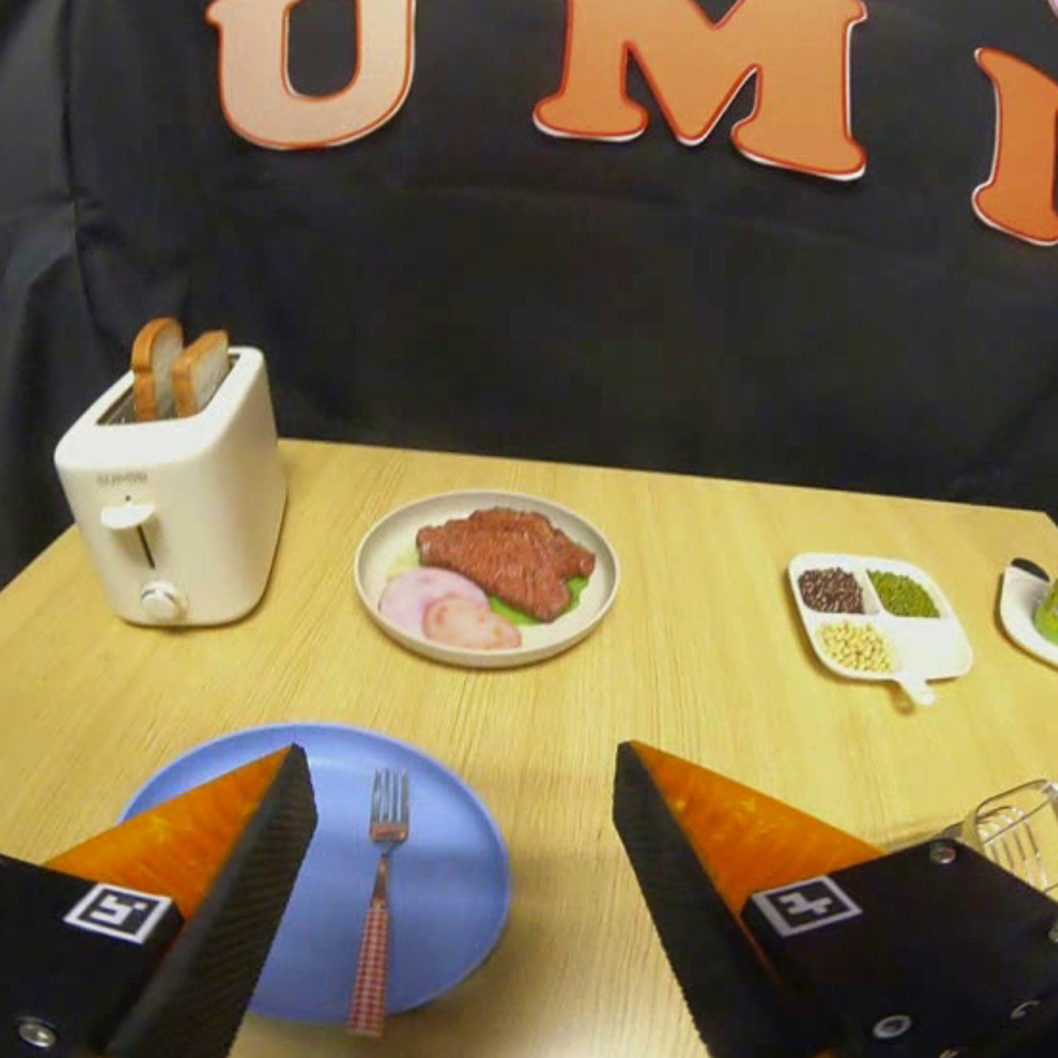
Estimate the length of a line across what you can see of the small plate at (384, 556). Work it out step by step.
Physical span: about 20.7 cm
Edge pixels: (355, 578), (618, 578)
Apparent span = 618 - 355 = 263 px
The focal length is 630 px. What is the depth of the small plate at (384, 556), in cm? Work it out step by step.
Depth = focal length * physical span / apparent span = 630 * 20.7 / 263 = 49.6 cm
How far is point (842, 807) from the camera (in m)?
0.288
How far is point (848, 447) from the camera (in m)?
0.694
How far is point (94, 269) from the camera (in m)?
0.735
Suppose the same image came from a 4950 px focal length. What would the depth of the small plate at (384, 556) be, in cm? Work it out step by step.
Depth = focal length * physical span / apparent span = 4950 * 20.7 / 263 = 389.6 cm
